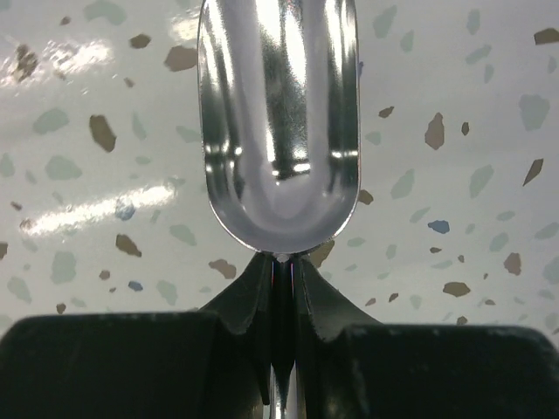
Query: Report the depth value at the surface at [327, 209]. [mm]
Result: 126 millimeters.
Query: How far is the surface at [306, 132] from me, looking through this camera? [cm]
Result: 13.0 centimeters.
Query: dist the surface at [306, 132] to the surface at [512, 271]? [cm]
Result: 20.6 centimeters.
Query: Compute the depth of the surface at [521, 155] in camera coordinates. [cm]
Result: 21.0 centimeters.
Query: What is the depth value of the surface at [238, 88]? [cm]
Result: 13.3 centimeters.
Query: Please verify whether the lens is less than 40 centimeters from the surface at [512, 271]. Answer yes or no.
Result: Yes.
